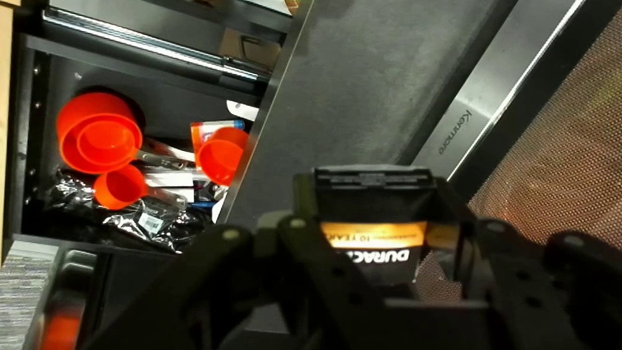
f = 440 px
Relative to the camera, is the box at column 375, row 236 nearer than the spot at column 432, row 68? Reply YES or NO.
YES
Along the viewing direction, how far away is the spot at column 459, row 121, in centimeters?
41 cm
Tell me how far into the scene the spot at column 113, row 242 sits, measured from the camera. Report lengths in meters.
0.60 m
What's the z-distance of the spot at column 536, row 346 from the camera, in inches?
3 in
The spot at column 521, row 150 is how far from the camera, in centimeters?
35 cm
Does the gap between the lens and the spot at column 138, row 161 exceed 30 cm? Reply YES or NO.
YES
